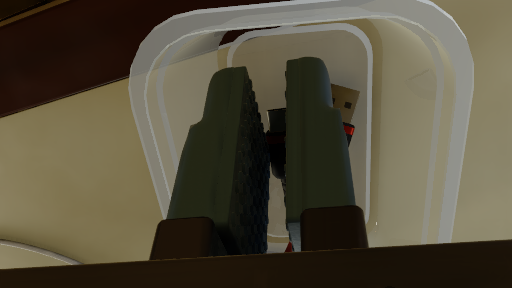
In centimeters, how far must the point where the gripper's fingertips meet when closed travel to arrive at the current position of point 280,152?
1.4

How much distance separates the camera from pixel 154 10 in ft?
0.501

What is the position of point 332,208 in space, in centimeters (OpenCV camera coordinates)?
(1.4, 1.2, 7.8)

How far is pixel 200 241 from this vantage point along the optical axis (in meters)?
0.079

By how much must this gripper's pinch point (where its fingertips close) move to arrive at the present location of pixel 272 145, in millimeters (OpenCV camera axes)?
(-1, 10, 7)

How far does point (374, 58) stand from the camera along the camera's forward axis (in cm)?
15.3

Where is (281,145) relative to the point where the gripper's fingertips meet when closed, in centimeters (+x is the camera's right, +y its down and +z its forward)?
(0.2, 1.0, 0.6)

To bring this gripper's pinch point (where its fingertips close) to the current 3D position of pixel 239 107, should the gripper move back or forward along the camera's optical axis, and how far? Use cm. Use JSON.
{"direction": "back", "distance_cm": 2.5}

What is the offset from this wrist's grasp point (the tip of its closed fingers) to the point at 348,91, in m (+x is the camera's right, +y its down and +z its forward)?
(0.026, -0.009, 0.022)

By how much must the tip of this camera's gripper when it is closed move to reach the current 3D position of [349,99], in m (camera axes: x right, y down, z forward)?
(0.027, -0.006, 0.022)

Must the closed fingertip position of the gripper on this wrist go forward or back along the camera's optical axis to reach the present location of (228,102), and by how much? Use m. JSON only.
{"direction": "back", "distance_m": 0.023}

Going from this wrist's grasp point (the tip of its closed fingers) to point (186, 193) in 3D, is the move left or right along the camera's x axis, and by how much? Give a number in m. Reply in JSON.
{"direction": "left", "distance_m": 0.021}

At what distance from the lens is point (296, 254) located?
2.66 inches

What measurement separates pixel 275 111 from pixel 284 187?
0.026 m

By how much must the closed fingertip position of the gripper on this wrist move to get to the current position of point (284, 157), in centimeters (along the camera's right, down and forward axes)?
(0.3, 1.4, 0.7)

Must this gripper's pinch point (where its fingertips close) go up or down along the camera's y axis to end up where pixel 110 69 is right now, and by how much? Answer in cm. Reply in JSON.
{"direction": "up", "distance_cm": 1.9}

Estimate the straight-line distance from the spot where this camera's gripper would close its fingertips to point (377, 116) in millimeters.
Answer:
53

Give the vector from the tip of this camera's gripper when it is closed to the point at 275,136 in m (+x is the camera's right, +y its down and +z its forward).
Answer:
(0.000, 0.007, 0.005)
